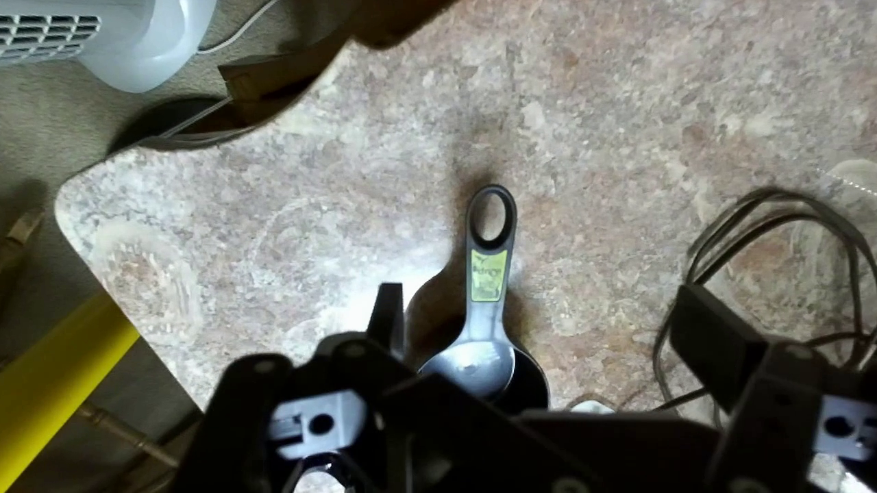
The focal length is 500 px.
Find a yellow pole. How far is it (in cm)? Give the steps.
Position in the image: (53, 375)
Edges: (15, 359), (74, 411)
Apparent size = sqrt((74 - 15)**2 + (411 - 359)**2) = 79 px
True size ~ 6.4 cm
Depth = focal length * true size / apparent size = 500 * 6.4 / 79 = 40.5 cm
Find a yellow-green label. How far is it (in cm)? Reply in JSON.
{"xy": [488, 264], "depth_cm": 23.6}
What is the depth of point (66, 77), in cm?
72.8
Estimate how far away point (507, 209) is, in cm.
23.0
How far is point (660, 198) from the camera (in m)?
0.268
